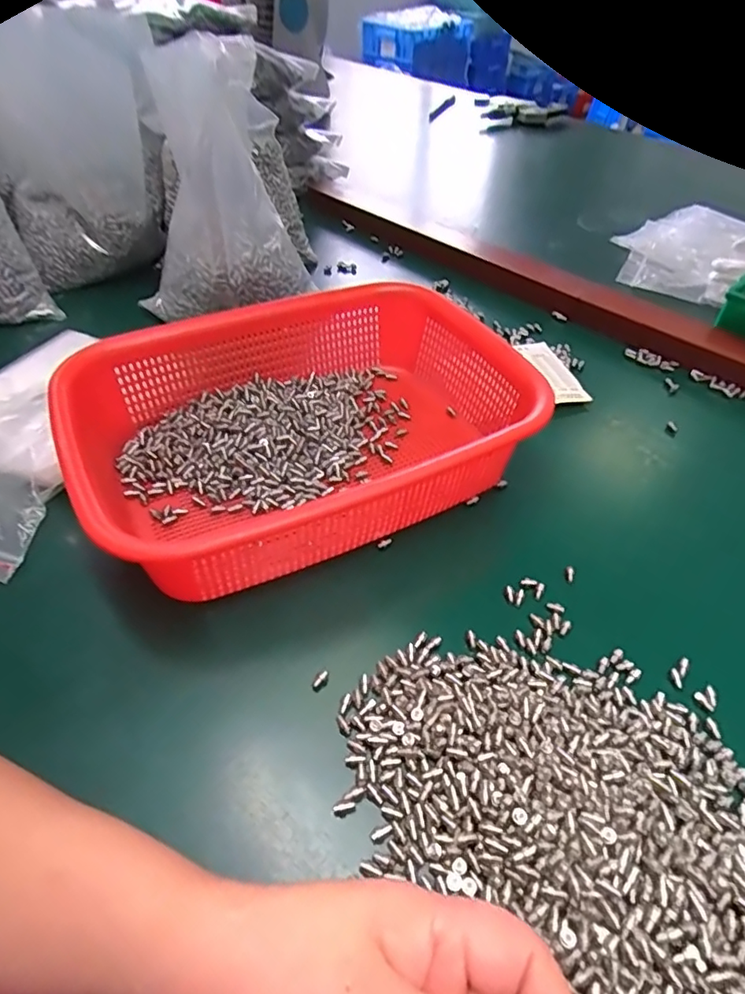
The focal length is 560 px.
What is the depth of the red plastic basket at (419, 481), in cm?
38.0
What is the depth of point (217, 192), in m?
0.410
